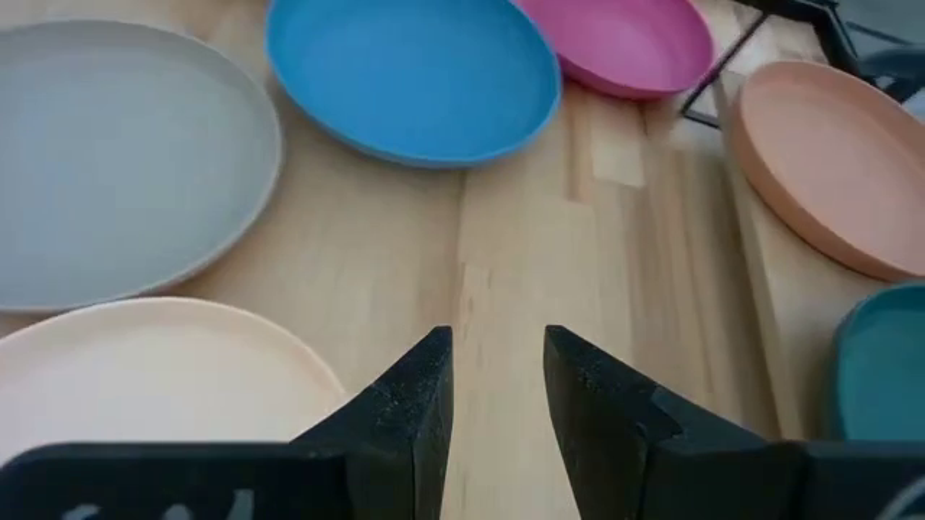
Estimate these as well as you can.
Question: How far must I translate sideways so my jaws align with the orange plate at <827, 139>? I need it in inches.
Answer: 10.5 right

Question: How far does the hand need to go straight ahead to be even with the orange plate at <827, 139>? I need it in inches. Just the number.
Answer: 10.4

